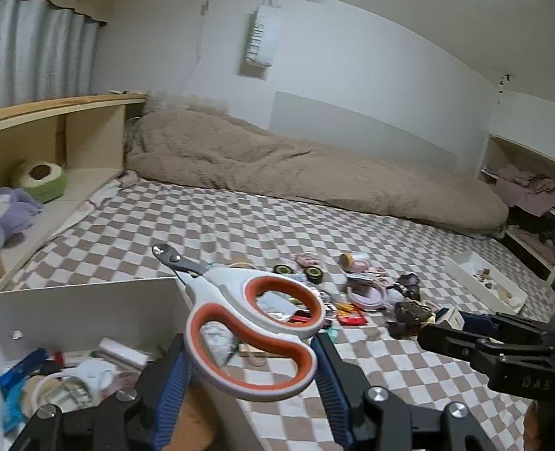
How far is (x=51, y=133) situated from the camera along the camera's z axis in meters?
0.726

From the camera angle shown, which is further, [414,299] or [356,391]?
[414,299]

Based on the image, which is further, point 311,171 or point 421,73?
point 421,73

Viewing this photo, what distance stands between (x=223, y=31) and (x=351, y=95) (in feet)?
2.232

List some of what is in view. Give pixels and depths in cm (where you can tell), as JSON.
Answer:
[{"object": "white tray", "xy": [482, 279]}, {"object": "brown blanket", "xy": [298, 174], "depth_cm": 110.4}, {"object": "white box", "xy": [77, 307], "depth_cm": 26.2}]

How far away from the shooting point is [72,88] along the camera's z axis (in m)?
0.841

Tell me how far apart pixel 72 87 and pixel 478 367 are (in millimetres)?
1365

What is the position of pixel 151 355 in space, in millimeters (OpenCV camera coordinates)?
(-162, 165, 311)

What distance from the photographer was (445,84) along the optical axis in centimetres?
129.1

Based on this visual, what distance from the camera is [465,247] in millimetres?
1113

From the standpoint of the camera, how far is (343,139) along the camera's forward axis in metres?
1.361

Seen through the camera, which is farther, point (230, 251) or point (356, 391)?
point (230, 251)

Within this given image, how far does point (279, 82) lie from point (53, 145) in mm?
990

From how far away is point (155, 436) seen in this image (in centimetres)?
5.6

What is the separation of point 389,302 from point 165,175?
0.813m

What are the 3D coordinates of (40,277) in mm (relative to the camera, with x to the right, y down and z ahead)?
(-429, 78, 373)

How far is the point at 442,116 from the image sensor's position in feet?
4.501

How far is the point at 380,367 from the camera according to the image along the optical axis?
42.0 cm
